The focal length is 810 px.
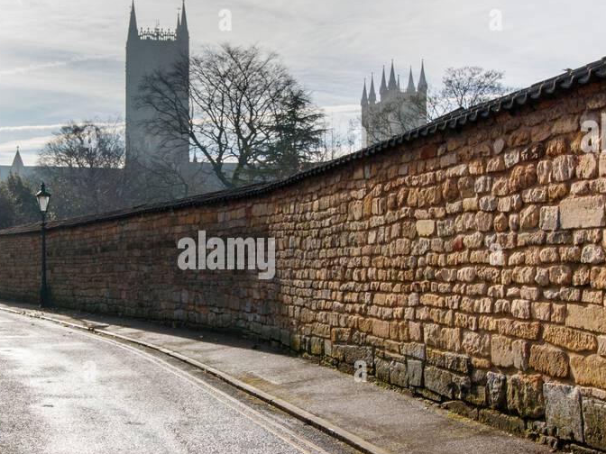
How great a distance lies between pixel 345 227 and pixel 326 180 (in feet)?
4.21

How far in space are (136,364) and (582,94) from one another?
973cm

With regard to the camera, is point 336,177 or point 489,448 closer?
point 489,448

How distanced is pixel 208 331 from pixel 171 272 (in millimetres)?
2922

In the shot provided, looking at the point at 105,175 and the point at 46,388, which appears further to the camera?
the point at 105,175

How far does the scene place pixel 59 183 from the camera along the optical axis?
208 feet

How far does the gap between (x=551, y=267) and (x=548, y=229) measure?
0.41m

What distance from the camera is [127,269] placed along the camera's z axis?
25.3 m

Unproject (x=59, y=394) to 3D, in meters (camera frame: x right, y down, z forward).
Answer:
(-3.66, 2.52, 11.69)

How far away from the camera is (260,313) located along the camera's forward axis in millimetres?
17704

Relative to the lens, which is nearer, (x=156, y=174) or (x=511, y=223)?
(x=511, y=223)

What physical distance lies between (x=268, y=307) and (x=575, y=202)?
974 centimetres

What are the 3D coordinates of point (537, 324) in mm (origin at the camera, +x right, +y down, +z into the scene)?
(2527, 1076, 8988)

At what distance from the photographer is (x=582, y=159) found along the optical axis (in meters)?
8.40

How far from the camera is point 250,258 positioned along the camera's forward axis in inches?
722

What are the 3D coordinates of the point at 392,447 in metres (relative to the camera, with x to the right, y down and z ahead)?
(0.98, 2.41, 8.78)

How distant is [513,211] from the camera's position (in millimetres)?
9499

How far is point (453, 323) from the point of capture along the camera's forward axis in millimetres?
10600

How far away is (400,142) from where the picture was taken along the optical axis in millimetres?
12098

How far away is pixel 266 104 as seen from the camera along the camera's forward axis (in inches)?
1791

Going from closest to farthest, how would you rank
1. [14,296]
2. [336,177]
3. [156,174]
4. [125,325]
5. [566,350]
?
1. [566,350]
2. [336,177]
3. [125,325]
4. [14,296]
5. [156,174]

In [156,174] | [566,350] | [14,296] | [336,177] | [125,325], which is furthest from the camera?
[156,174]

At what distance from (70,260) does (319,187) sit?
58.6ft
